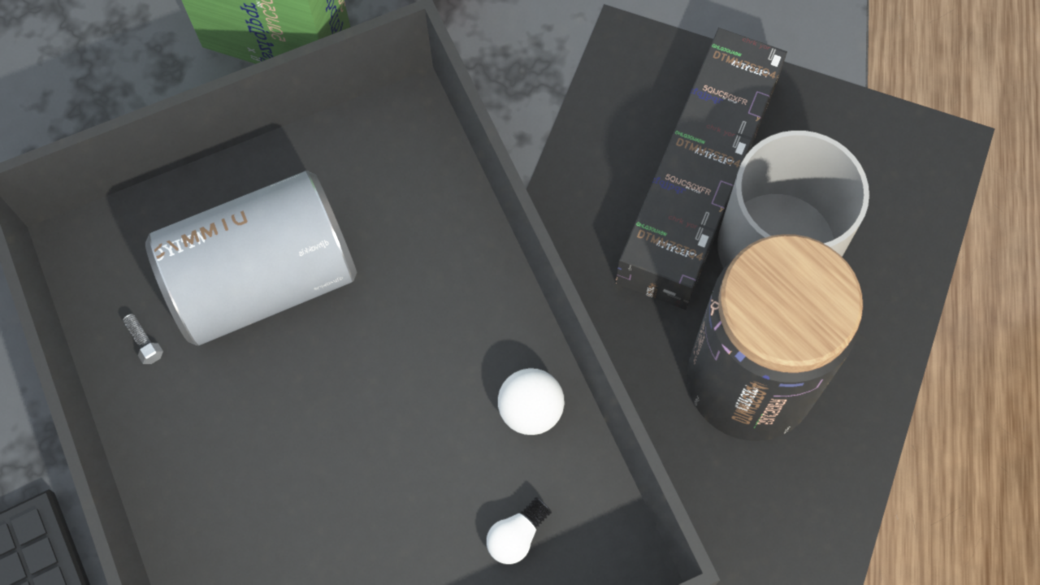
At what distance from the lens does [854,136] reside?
89.4 centimetres

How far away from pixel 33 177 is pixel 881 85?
1.120m

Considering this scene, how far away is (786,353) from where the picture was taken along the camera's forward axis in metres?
0.687

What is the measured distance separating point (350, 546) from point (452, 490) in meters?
0.069

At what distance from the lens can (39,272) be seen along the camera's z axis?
33.51 inches

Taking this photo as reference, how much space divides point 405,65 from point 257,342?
0.689 ft

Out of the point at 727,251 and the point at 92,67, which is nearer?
the point at 727,251

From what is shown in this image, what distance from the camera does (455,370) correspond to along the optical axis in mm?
836

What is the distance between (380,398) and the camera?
83.0 centimetres

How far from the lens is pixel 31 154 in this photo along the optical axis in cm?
81.3

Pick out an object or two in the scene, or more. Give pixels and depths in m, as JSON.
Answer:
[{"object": "box", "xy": [699, 169], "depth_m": 0.842}, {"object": "can", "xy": [250, 258], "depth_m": 0.788}]

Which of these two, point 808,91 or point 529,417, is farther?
point 808,91

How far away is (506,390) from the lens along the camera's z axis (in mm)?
797

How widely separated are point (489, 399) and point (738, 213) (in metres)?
0.189

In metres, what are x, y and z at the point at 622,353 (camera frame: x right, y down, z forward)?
(0.064, 0.038, 0.842)

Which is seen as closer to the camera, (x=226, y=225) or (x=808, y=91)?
(x=226, y=225)

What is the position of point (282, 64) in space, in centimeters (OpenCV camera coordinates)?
(-14.7, -14.1, 83.4)

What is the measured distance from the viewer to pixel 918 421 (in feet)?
4.904
